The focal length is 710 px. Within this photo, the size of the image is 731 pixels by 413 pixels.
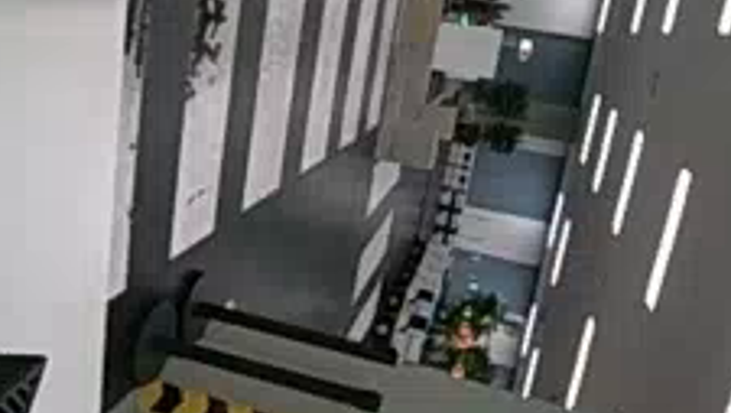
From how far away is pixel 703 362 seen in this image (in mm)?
4930

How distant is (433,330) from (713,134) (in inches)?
245.58

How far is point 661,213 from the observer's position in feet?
22.619

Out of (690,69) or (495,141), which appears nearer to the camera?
(690,69)

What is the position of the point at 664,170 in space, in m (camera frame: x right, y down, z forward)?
(2.840, -0.354, 7.027)

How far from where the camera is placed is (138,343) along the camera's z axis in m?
2.488

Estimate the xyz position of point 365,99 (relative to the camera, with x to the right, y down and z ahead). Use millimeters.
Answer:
(-14, -870, 5681)

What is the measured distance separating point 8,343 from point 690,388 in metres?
5.256

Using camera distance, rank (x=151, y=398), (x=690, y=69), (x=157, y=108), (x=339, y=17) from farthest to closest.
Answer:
1. (x=690, y=69)
2. (x=339, y=17)
3. (x=151, y=398)
4. (x=157, y=108)

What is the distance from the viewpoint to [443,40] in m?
8.644

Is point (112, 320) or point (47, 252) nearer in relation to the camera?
point (47, 252)

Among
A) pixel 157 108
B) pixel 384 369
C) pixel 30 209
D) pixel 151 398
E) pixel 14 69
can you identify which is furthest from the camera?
pixel 384 369

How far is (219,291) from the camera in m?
3.286

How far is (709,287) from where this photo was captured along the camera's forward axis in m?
5.077

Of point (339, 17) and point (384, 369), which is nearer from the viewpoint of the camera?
point (384, 369)

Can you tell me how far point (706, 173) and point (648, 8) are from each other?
4629 millimetres

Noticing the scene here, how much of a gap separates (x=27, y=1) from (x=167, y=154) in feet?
6.559

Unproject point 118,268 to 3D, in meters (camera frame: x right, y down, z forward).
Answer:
(-0.819, 0.205, 2.279)

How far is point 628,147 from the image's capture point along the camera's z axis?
9.024 m

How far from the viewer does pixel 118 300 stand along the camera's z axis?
231.4 centimetres

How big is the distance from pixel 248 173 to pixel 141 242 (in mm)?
992

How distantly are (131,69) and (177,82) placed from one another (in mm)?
322

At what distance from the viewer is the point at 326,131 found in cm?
461.9
